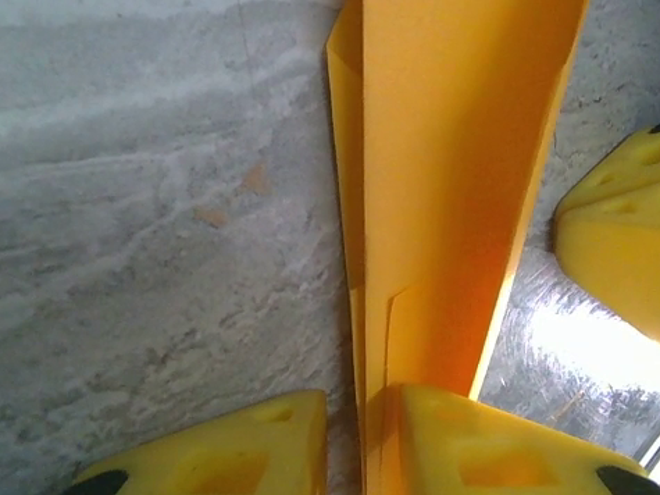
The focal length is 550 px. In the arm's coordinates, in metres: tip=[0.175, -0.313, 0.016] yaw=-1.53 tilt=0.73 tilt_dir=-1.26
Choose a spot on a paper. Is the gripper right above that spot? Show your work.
Paper: at (455, 84)
Where the gripper would land: (355, 412)
Offset right in the picture ≈ 0.021 m
Offset up in the picture ≈ 0.054 m
Picture right, in the arm's axes = (cos(yaw), sin(yaw)) = (cos(-1.53), sin(-1.53)) = (0.041, -0.999)
Picture up, in the arm's axes = (-sin(yaw), cos(yaw)) = (0.999, 0.041)
Move = offset right · picture right + offset up · picture up = 0.021 · (0.041, -0.999) + 0.054 · (0.999, 0.041) = (0.055, -0.019) m
Goal = tip + move = (0.175, -0.313) + (0.055, -0.019) = (0.230, -0.332) m
Distance to move = √(0.055² + (-0.019)²) = 0.058 m
Lined up (within 0.02 m)? 0.058 ≥ 0.02, so no
